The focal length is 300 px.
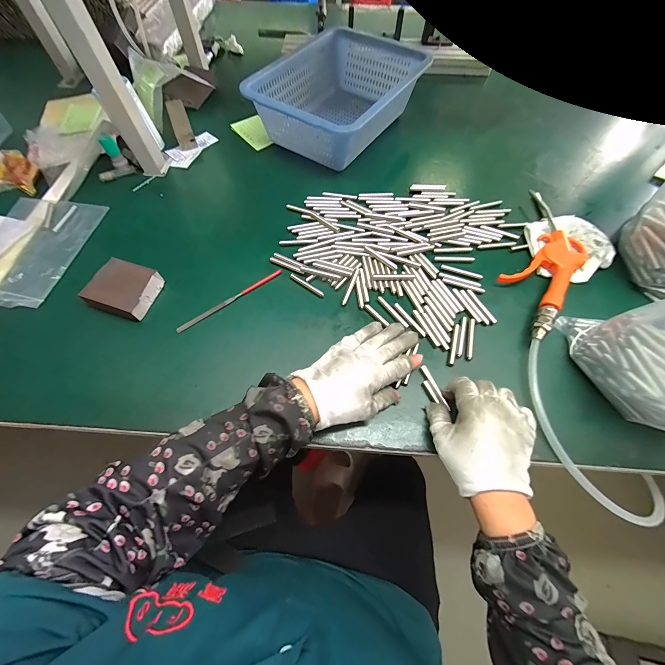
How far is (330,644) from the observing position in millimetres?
212

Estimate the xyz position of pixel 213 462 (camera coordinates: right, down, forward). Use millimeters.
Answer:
(-102, 111, 260)

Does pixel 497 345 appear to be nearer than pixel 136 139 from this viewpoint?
Yes

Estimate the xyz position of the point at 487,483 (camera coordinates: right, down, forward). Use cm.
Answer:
(13.2, 12.9, 25.9)

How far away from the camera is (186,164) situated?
57.5 centimetres

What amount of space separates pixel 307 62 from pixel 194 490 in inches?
29.36

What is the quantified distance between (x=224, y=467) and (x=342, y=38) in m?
0.799

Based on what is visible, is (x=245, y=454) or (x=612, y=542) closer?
(x=245, y=454)

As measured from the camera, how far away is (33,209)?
0.502 m

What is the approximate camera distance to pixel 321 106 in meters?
0.639

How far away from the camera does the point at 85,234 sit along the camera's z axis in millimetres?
480

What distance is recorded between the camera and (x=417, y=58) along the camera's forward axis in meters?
0.566

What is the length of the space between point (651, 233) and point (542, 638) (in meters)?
0.469

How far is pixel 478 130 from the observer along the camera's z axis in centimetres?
64.6

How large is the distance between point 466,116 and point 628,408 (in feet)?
2.104

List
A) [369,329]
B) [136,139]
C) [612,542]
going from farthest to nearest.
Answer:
[612,542]
[136,139]
[369,329]

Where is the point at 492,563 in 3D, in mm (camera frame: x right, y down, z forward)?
(128, 185, 244)

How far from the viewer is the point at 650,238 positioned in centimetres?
39.4

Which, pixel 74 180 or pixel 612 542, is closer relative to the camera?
pixel 74 180

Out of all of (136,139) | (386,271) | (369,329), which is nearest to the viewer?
(369,329)

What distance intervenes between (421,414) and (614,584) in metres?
1.095

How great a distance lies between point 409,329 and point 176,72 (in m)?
0.747

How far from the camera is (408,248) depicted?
1.476ft
